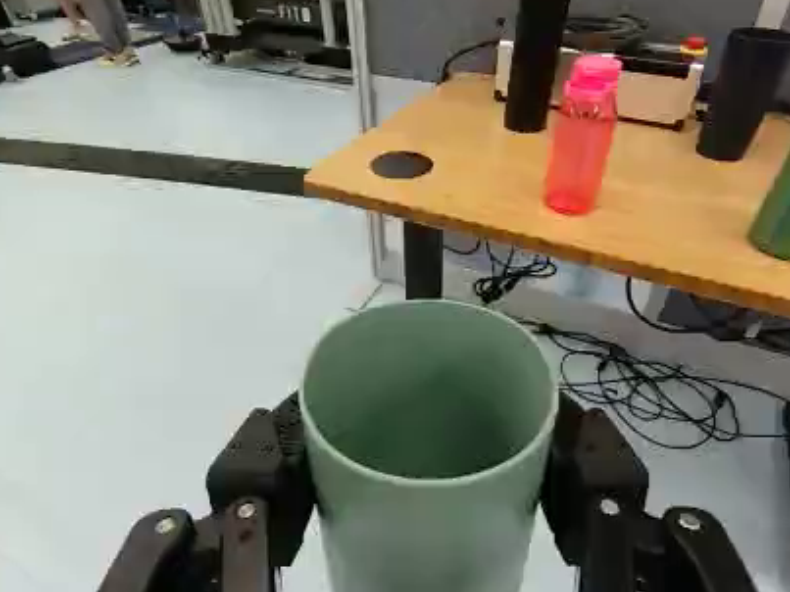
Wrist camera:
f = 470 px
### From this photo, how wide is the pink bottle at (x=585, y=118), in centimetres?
Around 6 cm, I'd say.

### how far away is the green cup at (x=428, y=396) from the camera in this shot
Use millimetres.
Its depth is about 183 mm.

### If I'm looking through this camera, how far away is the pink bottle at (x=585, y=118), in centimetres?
50 cm.

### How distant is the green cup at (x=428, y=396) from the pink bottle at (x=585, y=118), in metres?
Around 0.43 m, point to point.

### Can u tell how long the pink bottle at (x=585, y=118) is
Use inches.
Maybe 7 in.

